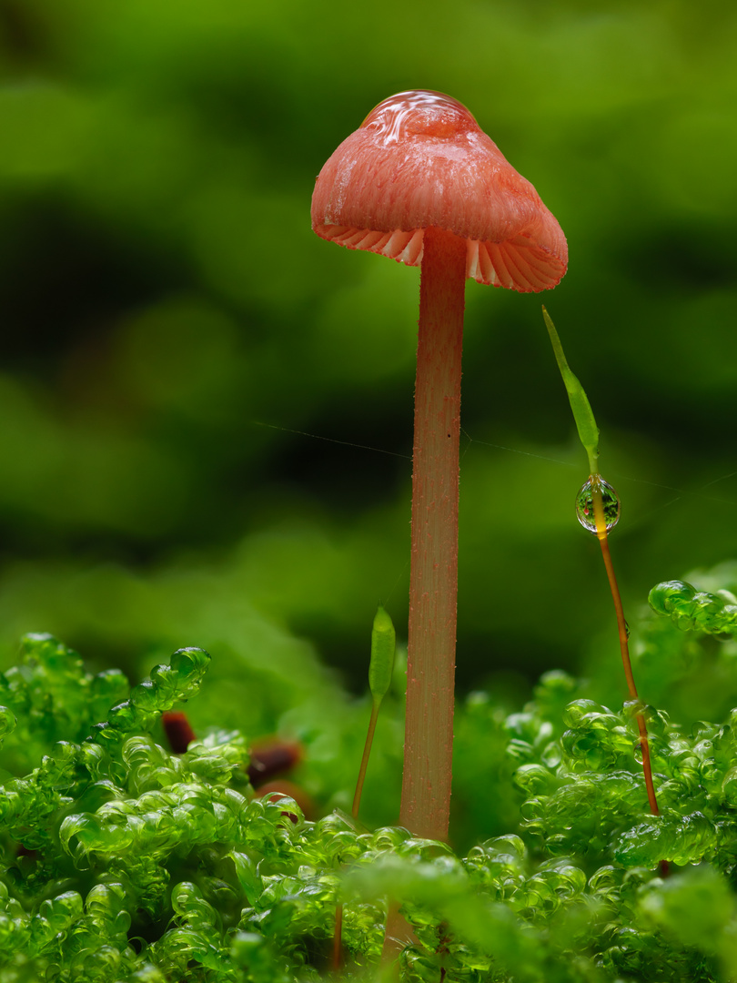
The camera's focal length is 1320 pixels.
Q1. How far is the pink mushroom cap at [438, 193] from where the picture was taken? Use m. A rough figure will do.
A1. 0.04

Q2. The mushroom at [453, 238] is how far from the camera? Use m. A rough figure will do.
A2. 0.04

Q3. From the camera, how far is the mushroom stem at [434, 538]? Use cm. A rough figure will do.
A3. 4

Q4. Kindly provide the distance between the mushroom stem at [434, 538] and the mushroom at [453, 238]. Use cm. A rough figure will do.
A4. 1

